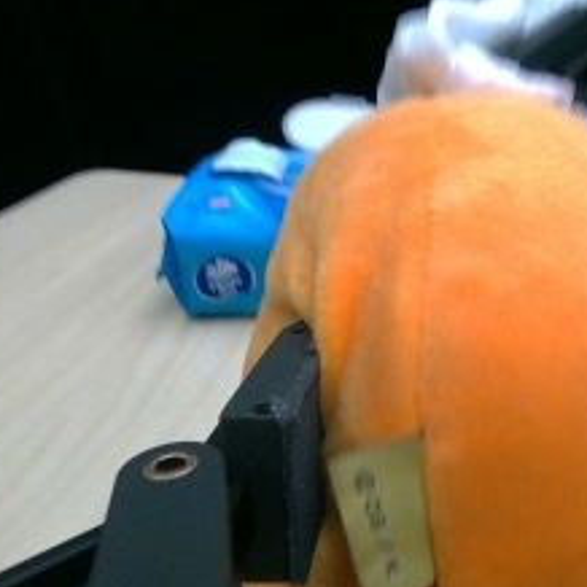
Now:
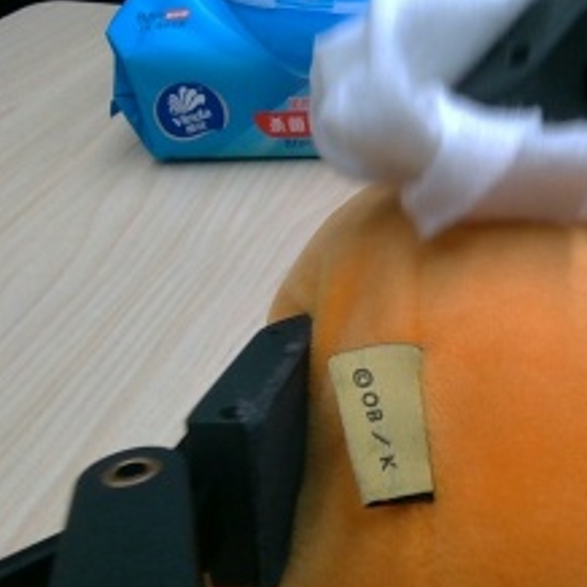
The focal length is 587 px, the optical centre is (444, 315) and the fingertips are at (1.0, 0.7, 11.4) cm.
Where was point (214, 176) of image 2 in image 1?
[238, 328]
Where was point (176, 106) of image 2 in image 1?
[212, 273]
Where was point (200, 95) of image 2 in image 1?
[234, 266]
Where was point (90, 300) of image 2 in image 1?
[132, 441]
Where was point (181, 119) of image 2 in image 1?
[216, 284]
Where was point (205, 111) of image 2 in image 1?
[237, 279]
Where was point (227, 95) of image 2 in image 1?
[256, 266]
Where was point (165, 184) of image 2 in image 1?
[197, 337]
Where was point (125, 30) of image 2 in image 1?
[176, 215]
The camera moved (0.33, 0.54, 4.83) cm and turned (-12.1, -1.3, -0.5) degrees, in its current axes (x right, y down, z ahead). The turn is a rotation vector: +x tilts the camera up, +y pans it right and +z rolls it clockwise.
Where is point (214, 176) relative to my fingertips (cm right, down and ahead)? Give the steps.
In image 1: (238, 328)
Lens distortion: small
Without the rotation = (238, 328) rotated by (12.1, 1.3, 0.5) degrees = (250, 201)
Disparity in x = 250 - 214 = 36 px
Pixels from centre = 250 - 444 = -194 px
Depth = (focal length · move right - pixels from centre · move ahead) / disparity = (587 · 0.33 - (-194) · 4.83) / 36 = (193.71 - (-937.02)) / 36 = 1130.73 / 36 = 31.4 cm
Right of the camera = (x - centre x) · depth / focal length = (214 - 444) · 31.4 / 587 = -12.3 cm
Down from the camera = (y - centre y) · depth / focal length = (176 - 315) · 31.4 / 587 = -7.4 cm
From the fingertips = (right, down, depth) - fingertips = (-12.3, -7.4, 31.4) - (1.0, 0.7, 11.4) = (-13.3, -8.1, 20.0) cm
Between the fingers? no
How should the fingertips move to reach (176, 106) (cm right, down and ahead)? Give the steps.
In image 1: (212, 273)
Lens distortion: small
Without the rotation = (212, 273) rotated by (12.1, 1.3, 0.5) degrees = (220, 143)
Disparity in x = 220 - 176 = 44 px
Pixels from centre = 220 - 444 = -224 px
Depth = (focal length · move right - pixels from centre · move ahead) / disparity = (587 · 0.33 - (-224) · 4.83) / 44 = (193.71 - (-1081.92)) / 44 = 1275.63 / 44 = 29.0 cm
Right of the camera ≈ -13.3 cm
Down from the camera ≈ -10.4 cm
From the fingertips = (right, down, depth) - fingertips = (-13.3, -10.4, 29.0) - (1.0, 0.7, 11.4) = (-14.3, -11.1, 17.6) cm
Between the fingers? no
